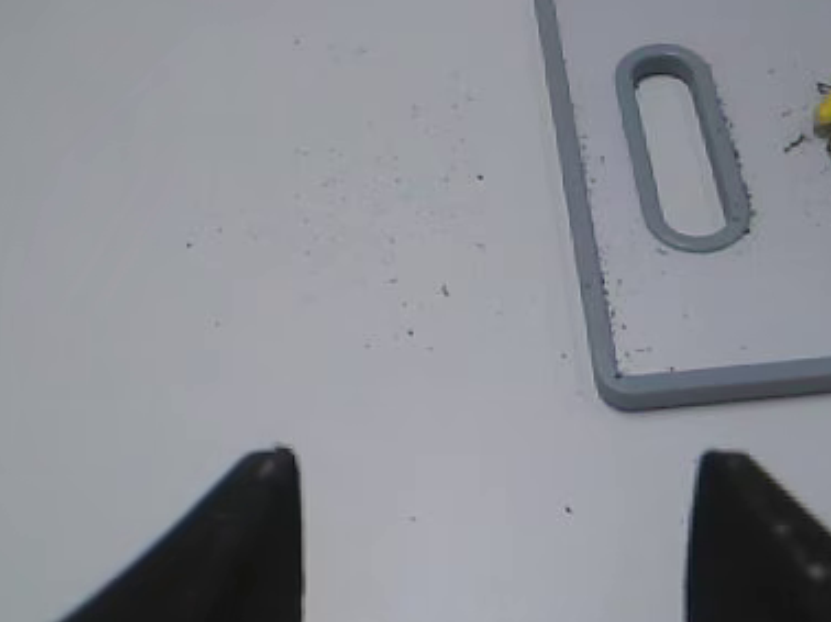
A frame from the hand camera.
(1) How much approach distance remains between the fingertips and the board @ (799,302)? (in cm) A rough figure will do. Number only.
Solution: 25
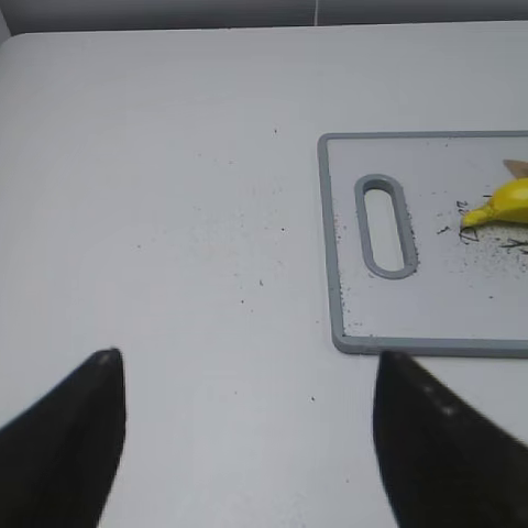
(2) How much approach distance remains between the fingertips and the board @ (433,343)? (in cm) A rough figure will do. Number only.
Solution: 22
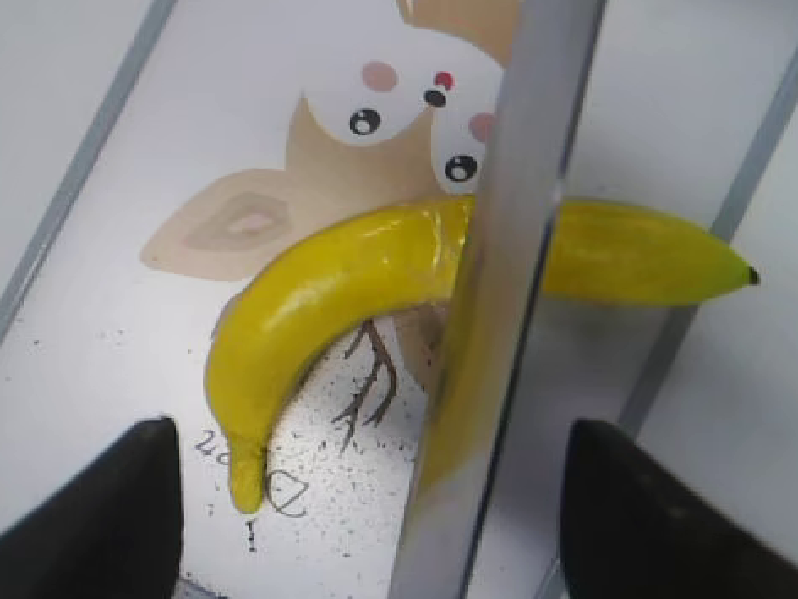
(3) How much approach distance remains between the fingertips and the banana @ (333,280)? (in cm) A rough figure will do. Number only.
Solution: 14
